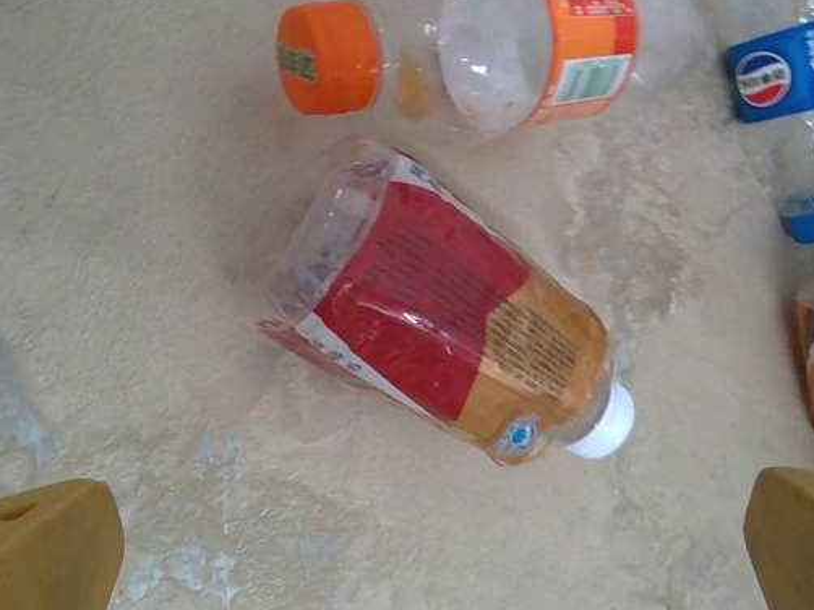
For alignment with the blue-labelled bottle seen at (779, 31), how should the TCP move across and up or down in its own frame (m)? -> 0.171 meters to the right; 0.043 meters up
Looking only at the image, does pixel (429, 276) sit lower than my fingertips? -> no
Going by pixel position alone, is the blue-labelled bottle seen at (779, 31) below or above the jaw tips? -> above
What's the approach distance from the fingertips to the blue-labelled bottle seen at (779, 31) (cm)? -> approximately 25.6 centimeters
